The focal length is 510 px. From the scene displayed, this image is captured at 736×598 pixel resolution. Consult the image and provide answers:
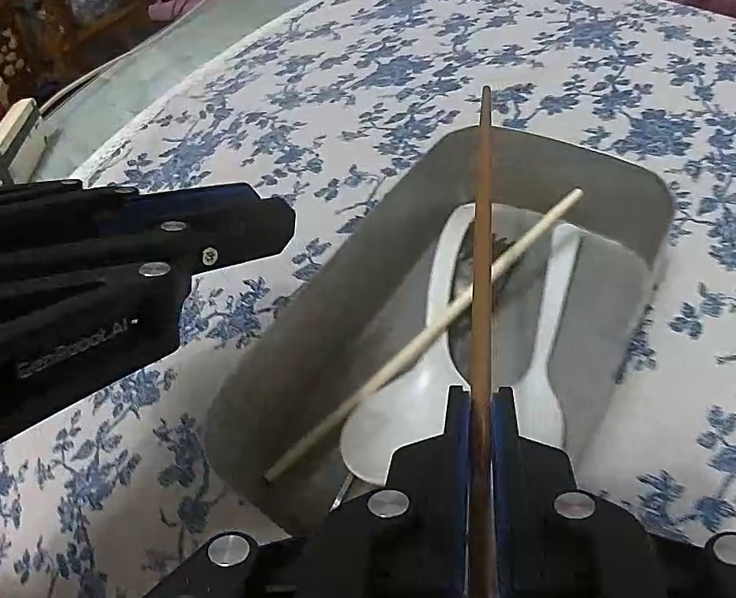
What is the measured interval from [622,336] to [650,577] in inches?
7.04

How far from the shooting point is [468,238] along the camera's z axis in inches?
9.98

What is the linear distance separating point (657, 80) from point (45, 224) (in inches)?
16.29

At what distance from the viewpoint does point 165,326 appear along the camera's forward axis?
0.103 metres

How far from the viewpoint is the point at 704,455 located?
171 mm

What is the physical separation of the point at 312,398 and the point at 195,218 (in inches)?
4.65

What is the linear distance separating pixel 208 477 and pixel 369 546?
7.13 inches

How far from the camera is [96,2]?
4.440 feet

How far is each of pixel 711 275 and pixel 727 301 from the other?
0.059 feet

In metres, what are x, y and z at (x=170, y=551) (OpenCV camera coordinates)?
(-0.099, 0.117, 0.208)

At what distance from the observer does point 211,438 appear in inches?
7.08

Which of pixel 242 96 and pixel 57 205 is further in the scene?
pixel 242 96

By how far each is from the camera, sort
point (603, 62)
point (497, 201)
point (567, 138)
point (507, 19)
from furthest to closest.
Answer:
1. point (507, 19)
2. point (603, 62)
3. point (567, 138)
4. point (497, 201)

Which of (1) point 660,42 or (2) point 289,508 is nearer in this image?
(2) point 289,508

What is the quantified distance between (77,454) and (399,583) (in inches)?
10.26

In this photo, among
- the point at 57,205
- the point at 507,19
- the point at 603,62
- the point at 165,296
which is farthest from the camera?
the point at 507,19

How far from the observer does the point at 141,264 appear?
0.343 feet

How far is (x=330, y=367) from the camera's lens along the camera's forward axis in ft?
0.782

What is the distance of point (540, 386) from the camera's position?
0.205 m

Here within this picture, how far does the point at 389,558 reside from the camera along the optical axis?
0.238 ft

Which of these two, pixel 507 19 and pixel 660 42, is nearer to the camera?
pixel 660 42

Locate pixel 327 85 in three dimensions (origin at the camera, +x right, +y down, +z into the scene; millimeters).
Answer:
(-42, -188, 427)

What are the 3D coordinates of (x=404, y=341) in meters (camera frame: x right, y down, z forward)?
(0.017, 0.020, 0.244)
